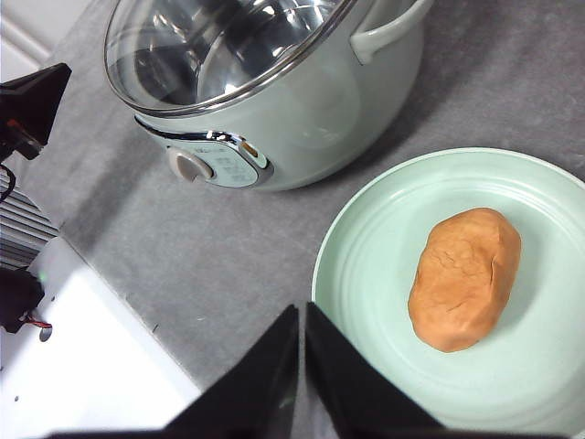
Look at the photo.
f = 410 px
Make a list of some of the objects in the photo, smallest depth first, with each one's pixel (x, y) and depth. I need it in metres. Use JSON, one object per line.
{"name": "orange clay lump", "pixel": [469, 262], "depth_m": 0.234}
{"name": "light green plate", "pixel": [528, 374], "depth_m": 0.248}

